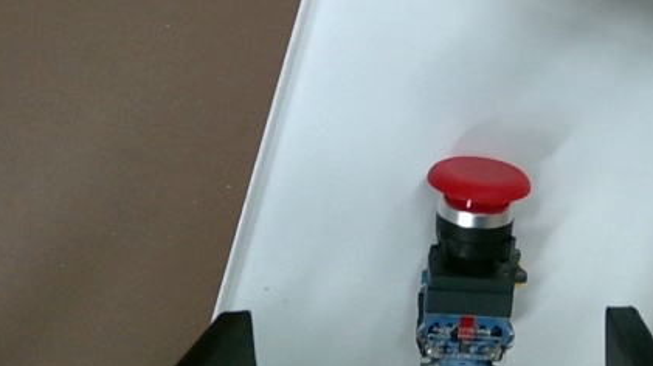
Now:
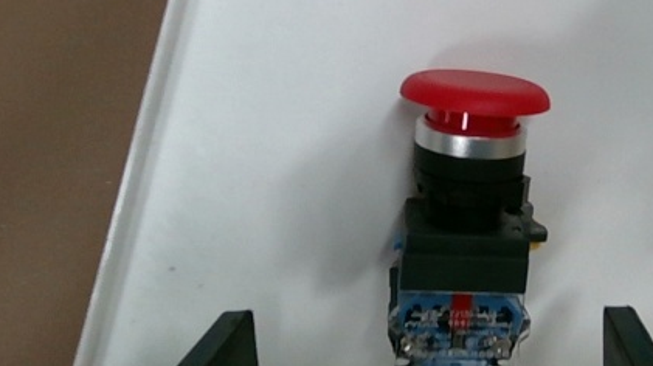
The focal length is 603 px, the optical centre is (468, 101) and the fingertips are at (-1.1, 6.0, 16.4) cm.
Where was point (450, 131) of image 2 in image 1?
[460, 208]
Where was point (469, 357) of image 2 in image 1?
[471, 359]
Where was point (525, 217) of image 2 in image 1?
[512, 264]
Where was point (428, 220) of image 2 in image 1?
[445, 265]
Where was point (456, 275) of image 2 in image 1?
[463, 305]
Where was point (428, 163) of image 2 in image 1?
[445, 228]
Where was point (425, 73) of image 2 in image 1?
[446, 164]
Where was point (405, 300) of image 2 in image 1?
[428, 319]
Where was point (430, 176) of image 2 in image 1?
[446, 236]
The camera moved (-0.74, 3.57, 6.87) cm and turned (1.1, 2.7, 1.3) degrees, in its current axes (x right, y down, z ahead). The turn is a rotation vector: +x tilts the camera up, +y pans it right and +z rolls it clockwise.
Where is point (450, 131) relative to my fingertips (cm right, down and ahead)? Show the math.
Same point in image 1: (460, 208)
Lens distortion: small
Corrected for the turn = (460, 208) rotated by (-1.1, -2.7, -1.3) degrees = (434, 221)
Shift in y = 221 - 131 = 90 px
Pixels from centre = 221 - 101 = 120 px
Depth = (focal length × move down - pixels from centre × move ahead) / shift = (603 × 3.57 - 120 × 6.87) / 90 = (2152.71 - 824.4) / 90 = 1328.31 / 90 = 14.8 cm
Right of the camera = (x - centre x) × depth / focal length = (450 - 468) × 14.8 / 603 = -0.4 cm
Down from the camera = (y - centre y) × depth / focal length = (131 - 101) × 14.8 / 603 = 0.7 cm
Offset = (right, down, depth) - fingertips = (-0.4, 0.7, 14.8) - (-1.1, 6.0, 16.4) = (0.7, -5.3, -1.6) cm
Would the fingertips close on that exact spot? no
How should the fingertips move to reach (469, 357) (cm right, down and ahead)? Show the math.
Same point in image 1: (471, 359)
Lens distortion: small
Corrected for the turn = (471, 359) rotated by (-1.1, -2.7, -1.3) degrees = (449, 373)
Shift in x = 449 - 469 = -20 px
Pixels from centre = 449 - 468 = -19 px
Depth = (focal length × move right - pixels from centre × move ahead) / shift = (603 × (-0.74) - (-19) × 6.87) / (-20) = (-446.22 - (-130.53)) / (-20) = -315.69 / (-20) = 15.8 cm
Right of the camera = (x - centre x) × depth / focal length = (469 - 468) × 15.8 / 603 = 0.0 cm
Down from the camera = (y - centre y) × depth / focal length = (357 - 101) × 15.8 / 603 = 6.7 cm
Offset = (right, down, depth) - fingertips = (0.0, 6.7, 15.8) - (-1.1, 6.0, 16.4) = (1.1, 0.7, -0.6) cm
Would the fingertips close on that exact spot? yes
